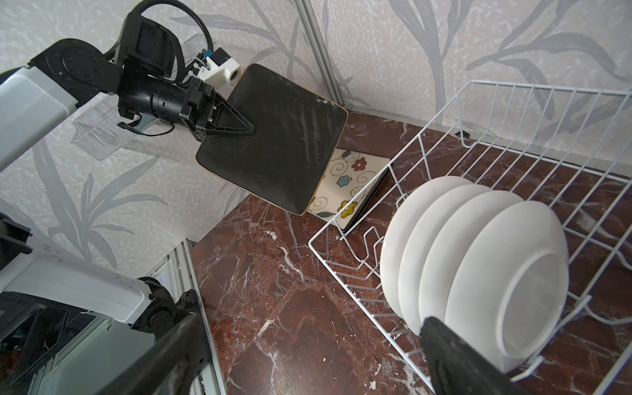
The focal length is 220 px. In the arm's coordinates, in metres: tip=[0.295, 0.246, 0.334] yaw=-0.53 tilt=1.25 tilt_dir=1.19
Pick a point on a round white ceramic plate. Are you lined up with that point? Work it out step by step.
Round white ceramic plate: at (424, 195)
Where the gripper would land if lowered straight down: (402, 391)
Gap right in the image ~ 0.094 m
Gap up in the image ~ 0.157 m
Image right, in the arm's axes = (cos(yaw), sin(yaw)) = (cos(-0.53), sin(-0.53)) = (0.863, -0.506)
Image up, in the arm's axes = (-sin(yaw), cos(yaw)) = (0.506, 0.863)
Move = gap right * image right + gap up * image up = 0.094 * (0.863, -0.506) + 0.157 * (0.506, 0.863) = (0.161, 0.088) m
New position = tip + move = (0.295, 0.246) + (0.161, 0.088) = (0.456, 0.334) m
Length of the move = sqrt(0.161**2 + 0.088**2) = 0.183 m
Lined up (within 0.02 m)? 0.183 >= 0.02, so no
